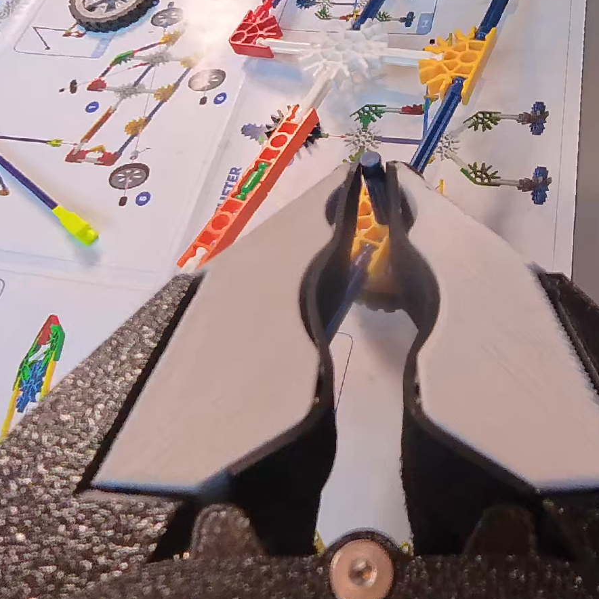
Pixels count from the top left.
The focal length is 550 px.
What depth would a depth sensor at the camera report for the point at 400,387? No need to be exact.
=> 18 cm.
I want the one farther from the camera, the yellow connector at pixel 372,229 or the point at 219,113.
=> The point at 219,113.
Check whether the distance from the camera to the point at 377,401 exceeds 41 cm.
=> No.
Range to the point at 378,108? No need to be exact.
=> 22 cm.
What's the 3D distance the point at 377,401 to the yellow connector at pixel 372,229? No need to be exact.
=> 6 cm.
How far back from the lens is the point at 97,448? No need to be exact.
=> 8 cm.
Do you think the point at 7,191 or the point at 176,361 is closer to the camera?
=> The point at 176,361.
